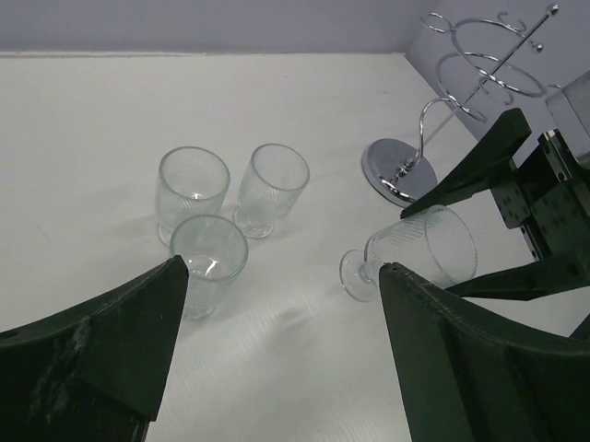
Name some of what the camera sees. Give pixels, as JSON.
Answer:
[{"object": "wine glass", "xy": [419, 249]}]

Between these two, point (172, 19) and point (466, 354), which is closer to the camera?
point (466, 354)

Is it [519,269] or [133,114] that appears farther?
[133,114]

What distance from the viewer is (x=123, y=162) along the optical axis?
0.458 metres

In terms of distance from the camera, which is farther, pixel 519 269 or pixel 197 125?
pixel 197 125

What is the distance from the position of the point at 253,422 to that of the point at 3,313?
25.6cm

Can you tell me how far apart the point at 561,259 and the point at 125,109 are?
0.528 meters

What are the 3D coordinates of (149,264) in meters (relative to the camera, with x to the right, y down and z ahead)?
(-0.164, 0.044, 0.401)

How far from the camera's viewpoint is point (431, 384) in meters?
0.098

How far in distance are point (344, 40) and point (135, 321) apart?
2.713 feet

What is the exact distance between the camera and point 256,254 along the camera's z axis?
18.04 inches

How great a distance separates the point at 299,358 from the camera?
1.335 feet

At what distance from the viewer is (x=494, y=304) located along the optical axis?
56.6cm

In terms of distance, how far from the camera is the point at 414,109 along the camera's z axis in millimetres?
801

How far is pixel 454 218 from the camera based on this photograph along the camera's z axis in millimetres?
310

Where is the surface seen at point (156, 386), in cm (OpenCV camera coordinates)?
(-4.6, 5.3, 11.7)

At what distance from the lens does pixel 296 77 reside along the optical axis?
27.51 inches

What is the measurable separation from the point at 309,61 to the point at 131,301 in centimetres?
74.4
